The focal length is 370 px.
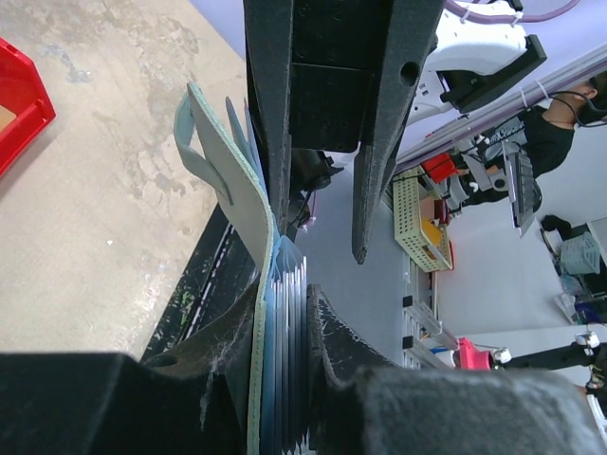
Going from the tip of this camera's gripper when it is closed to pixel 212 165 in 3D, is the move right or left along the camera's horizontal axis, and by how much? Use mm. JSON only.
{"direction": "left", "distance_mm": 30}

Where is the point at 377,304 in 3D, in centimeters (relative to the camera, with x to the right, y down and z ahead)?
(15.7, 16.7, 83.3)

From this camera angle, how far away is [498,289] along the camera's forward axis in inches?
107.74

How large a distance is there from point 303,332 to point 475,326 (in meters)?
2.919

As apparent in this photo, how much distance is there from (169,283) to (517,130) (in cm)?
79.7

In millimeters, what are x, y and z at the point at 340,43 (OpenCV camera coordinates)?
(14, -81, 158)

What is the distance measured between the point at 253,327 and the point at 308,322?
16 mm

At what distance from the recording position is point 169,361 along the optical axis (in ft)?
0.242

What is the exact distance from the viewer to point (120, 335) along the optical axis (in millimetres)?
404

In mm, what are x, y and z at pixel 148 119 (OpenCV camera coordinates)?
(-234, -162, 537)

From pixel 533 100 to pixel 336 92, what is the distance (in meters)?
0.760

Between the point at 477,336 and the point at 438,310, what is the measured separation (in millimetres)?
440

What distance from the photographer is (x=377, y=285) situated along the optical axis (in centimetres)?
85.9

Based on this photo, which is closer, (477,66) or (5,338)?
(5,338)

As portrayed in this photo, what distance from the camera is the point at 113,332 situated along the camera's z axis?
1.309 ft

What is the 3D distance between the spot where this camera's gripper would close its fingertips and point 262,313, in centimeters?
4.1

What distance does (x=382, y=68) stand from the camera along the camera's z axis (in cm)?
14.9

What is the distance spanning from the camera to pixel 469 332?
2684mm

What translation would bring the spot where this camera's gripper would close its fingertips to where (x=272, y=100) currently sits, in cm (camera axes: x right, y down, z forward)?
(-0.6, -7.8, 0.2)

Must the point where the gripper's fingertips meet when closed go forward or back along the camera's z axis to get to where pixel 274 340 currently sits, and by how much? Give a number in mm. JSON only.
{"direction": "back", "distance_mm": 39}

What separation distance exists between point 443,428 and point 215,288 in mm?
513

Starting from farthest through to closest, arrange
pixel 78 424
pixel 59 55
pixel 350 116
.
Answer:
pixel 59 55, pixel 350 116, pixel 78 424

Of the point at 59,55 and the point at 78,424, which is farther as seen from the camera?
the point at 59,55

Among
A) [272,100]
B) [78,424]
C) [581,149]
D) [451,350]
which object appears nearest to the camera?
[78,424]

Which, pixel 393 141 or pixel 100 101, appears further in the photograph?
pixel 100 101

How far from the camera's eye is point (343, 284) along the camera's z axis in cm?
75.6

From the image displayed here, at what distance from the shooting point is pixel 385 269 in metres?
0.923
